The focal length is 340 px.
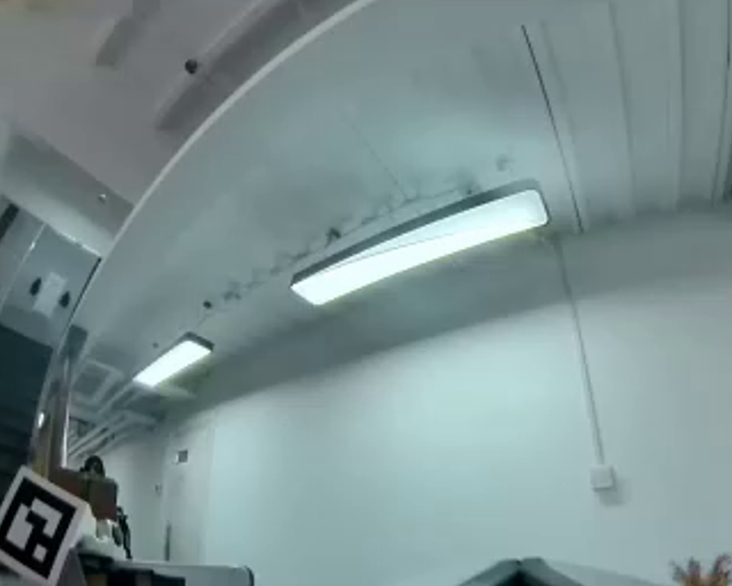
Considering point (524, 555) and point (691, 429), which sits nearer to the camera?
point (691, 429)

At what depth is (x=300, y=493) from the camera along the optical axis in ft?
6.702

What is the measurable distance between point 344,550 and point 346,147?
1975mm

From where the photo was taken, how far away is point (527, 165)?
1476 mm

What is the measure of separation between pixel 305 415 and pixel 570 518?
183.8 centimetres

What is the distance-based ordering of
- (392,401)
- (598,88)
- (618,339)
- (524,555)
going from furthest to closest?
(392,401), (618,339), (598,88), (524,555)

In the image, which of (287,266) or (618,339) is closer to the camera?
(618,339)

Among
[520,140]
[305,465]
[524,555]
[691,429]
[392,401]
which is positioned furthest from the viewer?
[305,465]

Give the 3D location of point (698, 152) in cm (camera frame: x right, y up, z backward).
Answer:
(141.9, 79.2, -111.4)

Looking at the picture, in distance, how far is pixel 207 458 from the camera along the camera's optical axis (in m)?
3.076

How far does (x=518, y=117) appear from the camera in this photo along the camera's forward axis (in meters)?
1.315

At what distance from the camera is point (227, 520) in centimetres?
245.5

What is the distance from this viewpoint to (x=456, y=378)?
170.3cm

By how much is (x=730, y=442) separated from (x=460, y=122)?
1.693m

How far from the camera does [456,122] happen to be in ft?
4.602

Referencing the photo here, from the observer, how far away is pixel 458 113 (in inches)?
53.85

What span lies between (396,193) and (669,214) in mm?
1441

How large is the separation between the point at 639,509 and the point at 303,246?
2.167m

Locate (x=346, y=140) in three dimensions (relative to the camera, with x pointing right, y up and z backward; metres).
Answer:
(-0.109, 0.654, -1.576)

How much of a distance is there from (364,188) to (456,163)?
0.455m

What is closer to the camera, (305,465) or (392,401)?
(392,401)

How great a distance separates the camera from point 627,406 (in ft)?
3.434

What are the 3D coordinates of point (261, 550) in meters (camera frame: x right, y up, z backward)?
(-0.844, -1.626, -2.049)
